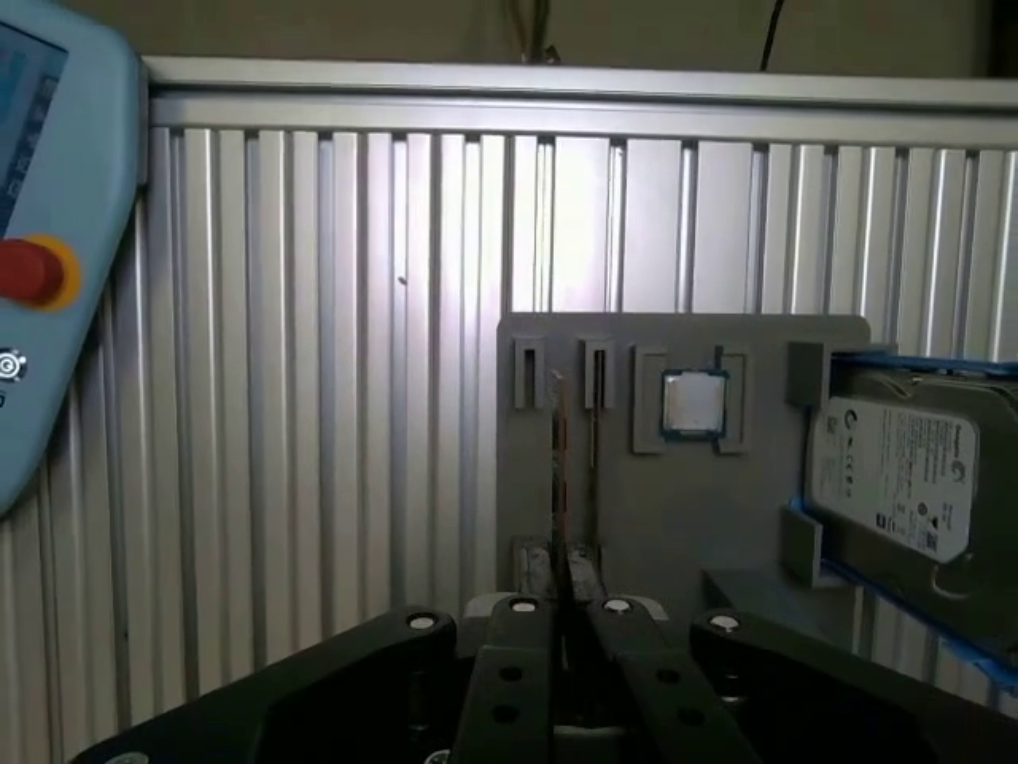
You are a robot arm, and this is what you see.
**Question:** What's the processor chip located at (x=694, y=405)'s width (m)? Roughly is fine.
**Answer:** 0.03m

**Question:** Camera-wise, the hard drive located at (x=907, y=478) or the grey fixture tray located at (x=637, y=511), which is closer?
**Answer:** the hard drive

